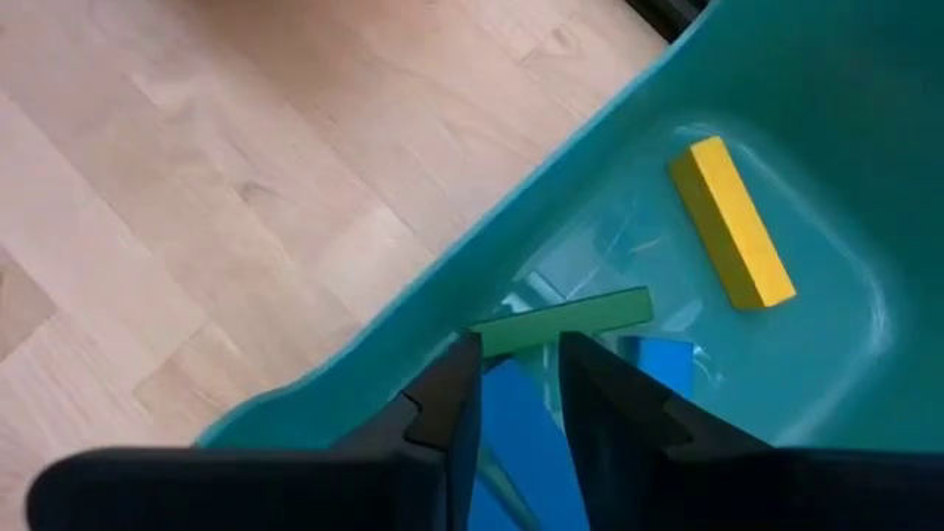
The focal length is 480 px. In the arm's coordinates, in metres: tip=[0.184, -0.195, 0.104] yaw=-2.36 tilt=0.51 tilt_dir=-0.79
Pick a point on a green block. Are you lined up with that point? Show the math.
Green block: at (614, 310)
Spot straight below the gripper: (500, 344)
Error right in the image ≈ 0.047 m
Error up in the image ≈ 0.014 m
Image right, in the arm's axes = (cos(yaw), sin(yaw)) = (cos(-2.36), sin(-2.36)) = (-0.710, -0.704)
Image up, in the arm's axes = (-sin(yaw), cos(yaw)) = (0.704, -0.710)
Move = error right * image right + error up * image up = 0.047 * (-0.710, -0.704) + 0.014 * (0.704, -0.710) = (-0.024, -0.043) m
Goal = tip + move = (0.184, -0.195) + (-0.024, -0.043) = (0.160, -0.238) m
Length of the move = sqrt((-0.024)^2 + (-0.043)^2) = 0.049 m
Lined up (within 0.02 m)? 0.049 >= 0.02, so no
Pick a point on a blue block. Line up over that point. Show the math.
Blue block: at (522, 435)
Spot straight below the gripper: (500, 344)
Error right in the image ≈ 0.009 m
Error up in the image ≈ -0.039 m
Image right, in the arm's axes = (cos(yaw), sin(yaw)) = (cos(-2.36), sin(-2.36)) = (-0.710, -0.704)
Image up, in the arm's axes = (-sin(yaw), cos(yaw)) = (0.704, -0.710)
Move = error right * image right + error up * image up = 0.009 * (-0.710, -0.704) + (-0.039) * (0.704, -0.710) = (-0.034, 0.021) m
Goal = tip + move = (0.184, -0.195) + (-0.034, 0.021) = (0.150, -0.174) m
Length of the move = sqrt((-0.034)^2 + 0.021^2) = 0.040 m
Lined up to begin with (within 0.02 m)? 0.040 >= 0.02, so no
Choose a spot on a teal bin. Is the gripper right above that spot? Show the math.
Teal bin: at (804, 78)
Spot straight below the gripper: (500, 344)
Error right in the image ≈ 0.119 m
Error up in the image ≈ 0.103 m
Image right, in the arm's axes = (cos(yaw), sin(yaw)) = (cos(-2.36), sin(-2.36)) = (-0.710, -0.704)
Image up, in the arm's axes = (-sin(yaw), cos(yaw)) = (0.704, -0.710)
Move = error right * image right + error up * image up = 0.119 * (-0.710, -0.704) + 0.103 * (0.704, -0.710) = (-0.012, -0.157) m
Goal = tip + move = (0.184, -0.195) + (-0.012, -0.157) = (0.172, -0.352) m
Length of the move = sqrt((-0.012)^2 + (-0.157)^2) = 0.157 m
Lined up (within 0.02 m)? 0.157 >= 0.02, so no
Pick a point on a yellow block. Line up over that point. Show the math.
Yellow block: at (755, 279)
Spot straight below the gripper: (500, 344)
Error right in the image ≈ 0.107 m
Error up in the image ≈ 0.027 m
Image right, in the arm's axes = (cos(yaw), sin(yaw)) = (cos(-2.36), sin(-2.36)) = (-0.710, -0.704)
Image up, in the arm's axes = (-sin(yaw), cos(yaw)) = (0.704, -0.710)
Move = error right * image right + error up * image up = 0.107 * (-0.710, -0.704) + 0.027 * (0.704, -0.710) = (-0.057, -0.094) m
Goal = tip + move = (0.184, -0.195) + (-0.057, -0.094) = (0.127, -0.289) m
Length of the move = sqrt((-0.057)^2 + (-0.094)^2) = 0.110 m
Lined up to begin with (within 0.02 m)? 0.110 >= 0.02, so no
